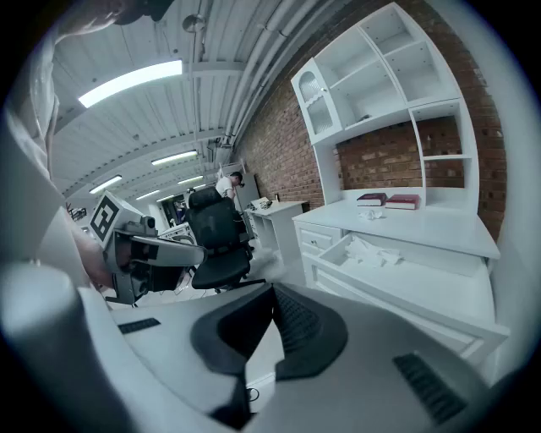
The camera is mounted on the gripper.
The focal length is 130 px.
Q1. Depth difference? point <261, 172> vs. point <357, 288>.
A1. Around 7.6 ft

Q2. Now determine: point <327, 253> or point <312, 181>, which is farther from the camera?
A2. Point <312, 181>

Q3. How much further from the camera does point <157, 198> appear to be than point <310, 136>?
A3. Around 9.3 ft

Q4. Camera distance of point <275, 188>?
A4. Around 7.6 ft

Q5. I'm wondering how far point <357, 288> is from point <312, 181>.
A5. Around 4.6 ft

